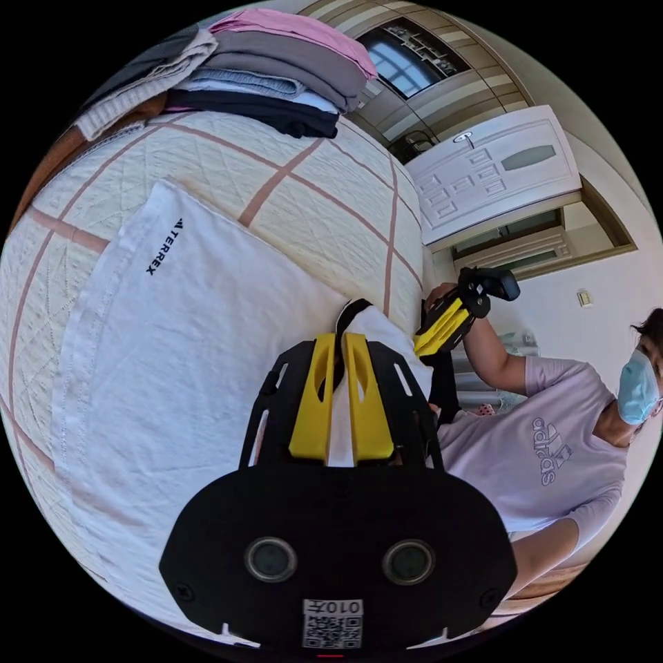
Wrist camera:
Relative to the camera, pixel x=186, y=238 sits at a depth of 10.9 cm.
